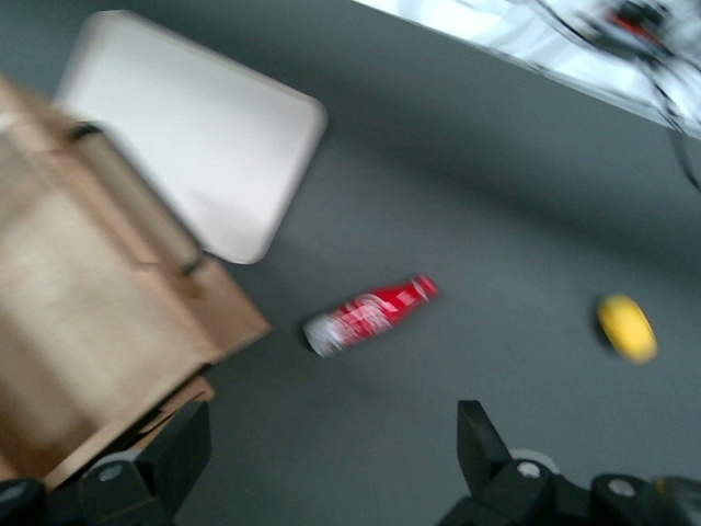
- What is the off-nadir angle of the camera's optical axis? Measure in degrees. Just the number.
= 3
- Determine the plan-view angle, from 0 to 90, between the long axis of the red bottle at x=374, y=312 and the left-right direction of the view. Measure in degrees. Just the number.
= 27
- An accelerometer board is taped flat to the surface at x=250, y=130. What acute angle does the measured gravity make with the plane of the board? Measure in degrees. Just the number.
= 89
